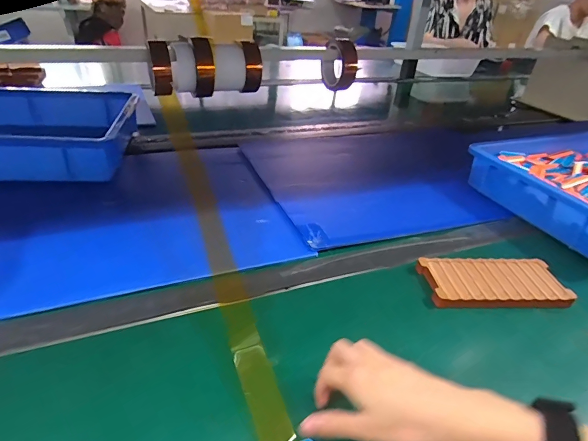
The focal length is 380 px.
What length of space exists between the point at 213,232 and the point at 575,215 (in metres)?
0.507

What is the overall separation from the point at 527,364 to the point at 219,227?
0.381 meters

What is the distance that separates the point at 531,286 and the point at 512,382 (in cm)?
12.7

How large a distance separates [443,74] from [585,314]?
56.48 inches

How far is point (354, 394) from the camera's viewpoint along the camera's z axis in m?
0.285

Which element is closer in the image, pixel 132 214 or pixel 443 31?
pixel 132 214

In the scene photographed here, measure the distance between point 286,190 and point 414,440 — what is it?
515 mm

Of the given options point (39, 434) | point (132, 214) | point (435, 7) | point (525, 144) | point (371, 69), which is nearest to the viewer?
point (39, 434)

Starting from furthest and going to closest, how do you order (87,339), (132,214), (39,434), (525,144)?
1. (525,144)
2. (132,214)
3. (87,339)
4. (39,434)

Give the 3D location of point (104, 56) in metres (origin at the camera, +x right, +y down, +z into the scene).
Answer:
(-0.314, -0.271, 0.628)

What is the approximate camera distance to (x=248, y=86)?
72.7cm

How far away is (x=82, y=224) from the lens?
21.08 inches

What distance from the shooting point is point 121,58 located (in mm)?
636

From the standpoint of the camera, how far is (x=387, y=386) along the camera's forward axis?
27.2 cm

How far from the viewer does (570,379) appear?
1.369 ft

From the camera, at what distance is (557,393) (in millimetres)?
413

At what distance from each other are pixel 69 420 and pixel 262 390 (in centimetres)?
15.8

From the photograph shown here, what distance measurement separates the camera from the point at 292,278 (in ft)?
1.550

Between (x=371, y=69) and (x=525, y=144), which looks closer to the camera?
(x=525, y=144)

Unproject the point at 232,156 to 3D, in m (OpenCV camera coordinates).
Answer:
(-0.125, -0.128, 0.769)

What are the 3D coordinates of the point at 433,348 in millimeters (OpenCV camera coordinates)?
(158, 145, 438)

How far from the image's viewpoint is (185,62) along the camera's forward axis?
0.652m

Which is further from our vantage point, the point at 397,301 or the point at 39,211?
the point at 39,211
